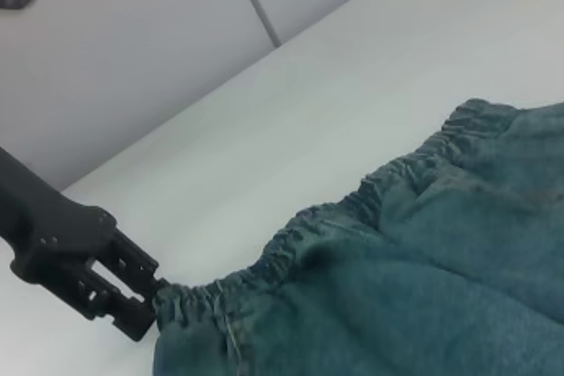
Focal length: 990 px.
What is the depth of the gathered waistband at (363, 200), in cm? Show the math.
Physical size ≈ 24.1 cm
Endpoints: (161, 326), (512, 108)
Size in the image = sqrt((512 - 161)^2 + (326 - 108)^2) = 413 px
Depth = focal length * physical size / size in the image = 990 * 24.1 / 413 = 57.8 cm
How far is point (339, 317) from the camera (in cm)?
51.5
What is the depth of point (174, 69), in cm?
87.5
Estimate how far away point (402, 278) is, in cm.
50.4
